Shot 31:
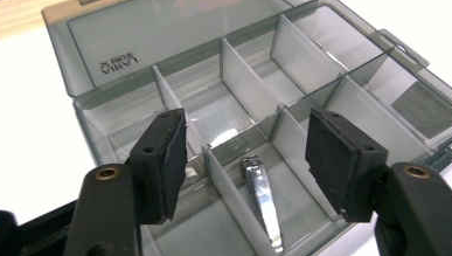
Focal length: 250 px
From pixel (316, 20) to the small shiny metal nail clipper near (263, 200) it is 151 mm.
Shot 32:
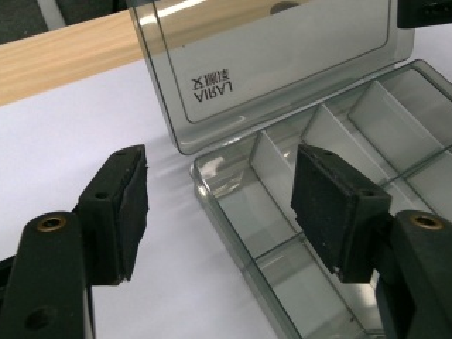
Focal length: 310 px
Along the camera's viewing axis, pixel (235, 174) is 221 mm out.
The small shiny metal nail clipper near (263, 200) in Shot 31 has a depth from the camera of 150 mm.
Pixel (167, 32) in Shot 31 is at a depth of 227 mm.
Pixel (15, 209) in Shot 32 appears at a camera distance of 189 mm.
